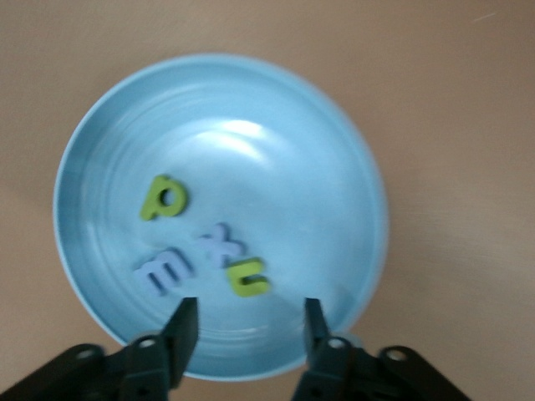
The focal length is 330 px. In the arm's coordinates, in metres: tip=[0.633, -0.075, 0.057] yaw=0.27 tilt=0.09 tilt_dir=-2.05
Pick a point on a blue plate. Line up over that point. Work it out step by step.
Blue plate: at (334, 167)
Where the gripper would land: (259, 287)
Gap right in the image ~ 0.047 m
Gap up in the image ~ 0.077 m
Image right, in the arm's axes = (cos(yaw), sin(yaw)) = (cos(0.27), sin(0.27)) = (0.964, 0.267)
Image up, in the arm's axes = (-sin(yaw), cos(yaw)) = (-0.267, 0.964)
Move = gap right * image right + gap up * image up = 0.047 * (0.964, 0.267) + 0.077 * (-0.267, 0.964) = (0.025, 0.087) m
Target = tip + move = (0.633, -0.075) + (0.025, 0.087) = (0.658, 0.012) m
Distance to move = sqrt(0.025**2 + 0.087**2) = 0.091 m
Already lined up (within 0.02 m)? 0.091 >= 0.02, so no
